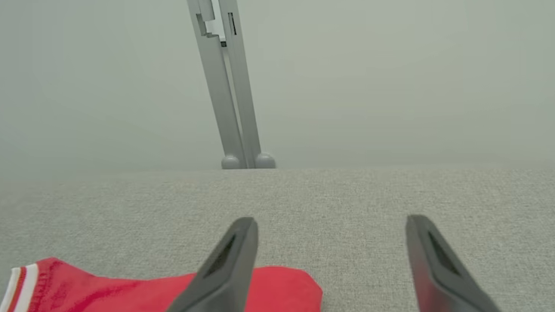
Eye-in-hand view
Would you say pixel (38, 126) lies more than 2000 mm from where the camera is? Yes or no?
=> No
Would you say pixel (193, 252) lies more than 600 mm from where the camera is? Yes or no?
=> No
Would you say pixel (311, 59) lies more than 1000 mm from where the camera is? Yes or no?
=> No
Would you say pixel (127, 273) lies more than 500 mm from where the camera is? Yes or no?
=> No
